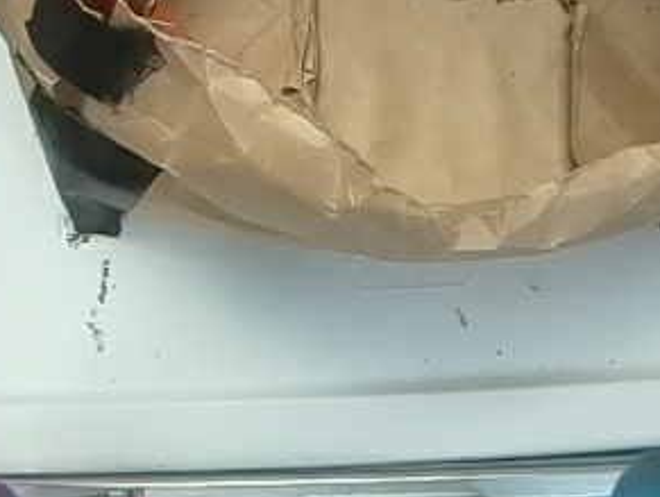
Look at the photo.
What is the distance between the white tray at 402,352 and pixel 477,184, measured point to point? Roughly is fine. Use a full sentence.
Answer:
Taking depth into account, the white tray at 402,352 and pixel 477,184 are 0.07 m apart.
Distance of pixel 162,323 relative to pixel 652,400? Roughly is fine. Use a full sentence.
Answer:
Going straight from pixel 652,400 to pixel 162,323 covers 0.19 m.
